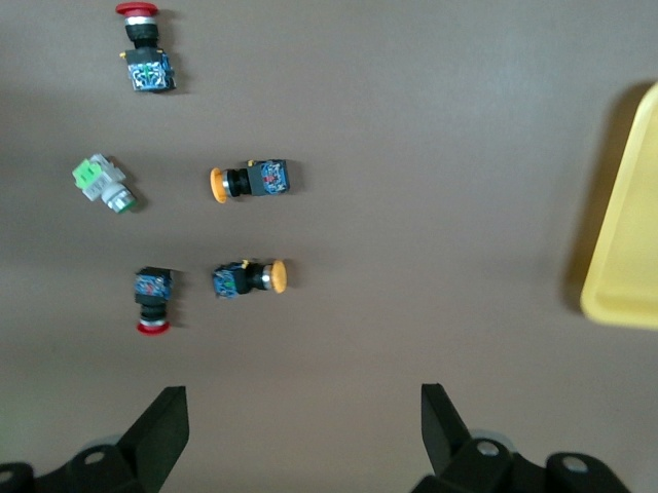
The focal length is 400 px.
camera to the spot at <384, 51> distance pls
I'd estimate 40.4 cm.

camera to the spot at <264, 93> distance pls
I'd estimate 42.3 cm.

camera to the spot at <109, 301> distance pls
I'd estimate 50.9 cm.

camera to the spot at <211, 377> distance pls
I'd estimate 53.6 cm.

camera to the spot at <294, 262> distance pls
I'd estimate 48.0 cm.

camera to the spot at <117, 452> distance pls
I'd estimate 10.7 cm.

